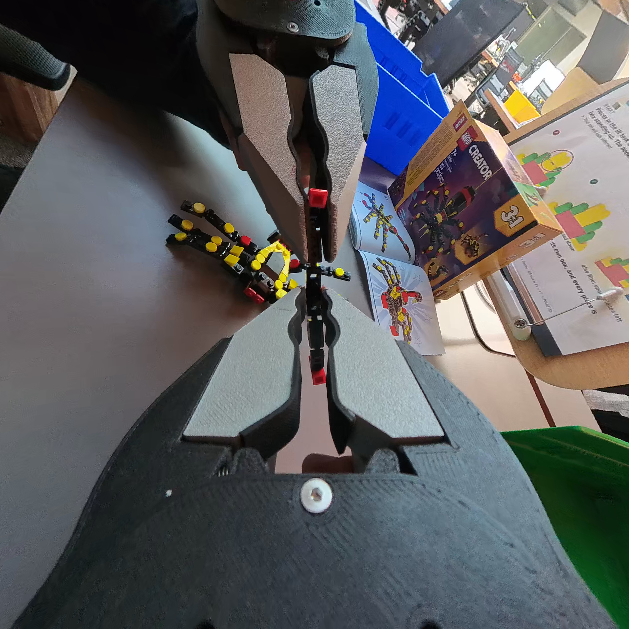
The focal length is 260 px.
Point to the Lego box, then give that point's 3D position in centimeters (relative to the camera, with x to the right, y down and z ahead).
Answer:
(476, 204), at (17.8, -12.1, 28.9)

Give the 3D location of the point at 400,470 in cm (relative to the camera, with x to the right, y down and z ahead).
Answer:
(2.0, 3.6, 6.0)

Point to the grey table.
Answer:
(102, 272)

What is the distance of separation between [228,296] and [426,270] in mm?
258

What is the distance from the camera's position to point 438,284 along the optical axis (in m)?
0.33

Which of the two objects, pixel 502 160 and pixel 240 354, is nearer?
pixel 240 354

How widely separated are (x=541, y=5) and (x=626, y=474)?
769.0 cm

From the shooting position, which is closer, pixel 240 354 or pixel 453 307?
pixel 240 354

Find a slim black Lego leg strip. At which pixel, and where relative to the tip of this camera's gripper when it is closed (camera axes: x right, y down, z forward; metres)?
(314, 326), offset (0.001, 0.021, -0.005)

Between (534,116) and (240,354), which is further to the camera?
(534,116)

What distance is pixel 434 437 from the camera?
0.06 metres

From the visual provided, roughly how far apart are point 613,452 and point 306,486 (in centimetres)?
32.8

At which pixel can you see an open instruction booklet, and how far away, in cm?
(398, 296), 31.1 cm

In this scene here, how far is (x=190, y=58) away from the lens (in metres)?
0.20

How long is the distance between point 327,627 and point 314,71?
191mm

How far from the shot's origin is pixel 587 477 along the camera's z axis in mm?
314

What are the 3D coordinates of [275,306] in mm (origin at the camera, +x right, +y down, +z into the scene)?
(-17, -4, 115)

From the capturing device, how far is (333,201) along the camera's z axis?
0.404 ft

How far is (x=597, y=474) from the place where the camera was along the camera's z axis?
0.30 meters

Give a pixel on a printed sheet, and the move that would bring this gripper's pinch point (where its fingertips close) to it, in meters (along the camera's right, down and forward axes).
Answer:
[578, 238], offset (0.299, -0.072, 0.145)

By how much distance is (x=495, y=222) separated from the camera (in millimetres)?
270

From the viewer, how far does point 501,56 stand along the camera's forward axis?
3.98 metres
